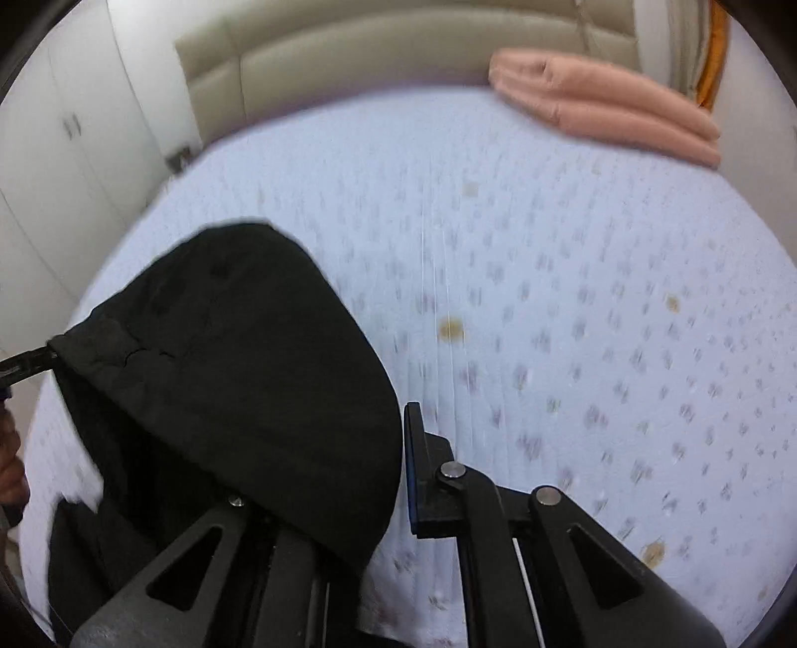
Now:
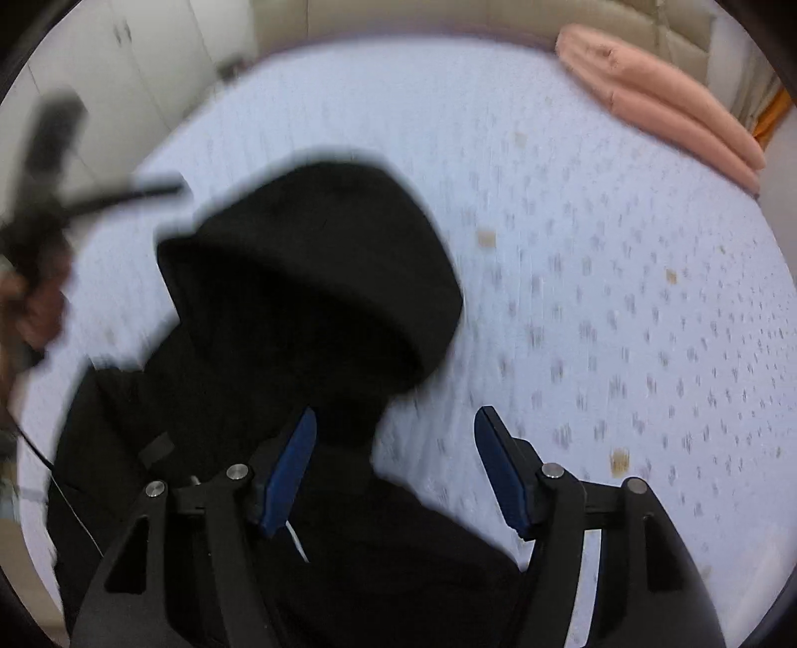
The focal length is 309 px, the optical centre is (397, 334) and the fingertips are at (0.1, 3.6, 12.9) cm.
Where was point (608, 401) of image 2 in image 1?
[633, 493]
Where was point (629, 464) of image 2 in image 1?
[665, 551]
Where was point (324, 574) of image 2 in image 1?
out of view
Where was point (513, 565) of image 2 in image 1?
out of view
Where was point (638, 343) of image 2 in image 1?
[656, 406]
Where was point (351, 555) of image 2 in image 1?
out of view
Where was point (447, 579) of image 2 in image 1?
out of view
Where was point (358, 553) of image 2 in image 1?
out of view
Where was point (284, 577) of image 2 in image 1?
out of view
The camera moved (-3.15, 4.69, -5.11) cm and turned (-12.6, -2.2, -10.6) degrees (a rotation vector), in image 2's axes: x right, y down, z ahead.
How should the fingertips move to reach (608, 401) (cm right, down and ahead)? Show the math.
Same point in image 1: (633, 493)
Lens distortion: too large to triangulate
Estimated depth ≈ 21.0 cm
Right of the camera ≈ 17.8 cm
Down from the camera ≈ 5.6 cm
From the fingertips = (right, down, depth) − fingertips = (17.8, 5.6, 21.0) − (0.1, 3.6, 12.9) = (17.7, 2.0, 8.1) cm
Is that point where the fingertips would close? no
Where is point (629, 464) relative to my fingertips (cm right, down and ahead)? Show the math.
Same point in image 1: (665, 551)
Lens distortion: too large to triangulate
Estimated depth ≈ 18.5 cm
Right of the camera ≈ 19.3 cm
Down from the camera ≈ 10.9 cm
From the fingertips = (right, down, depth) − fingertips = (19.3, 10.9, 18.5) − (0.1, 3.6, 12.9) = (19.2, 7.3, 5.6) cm
Is that point where the fingertips would close? no
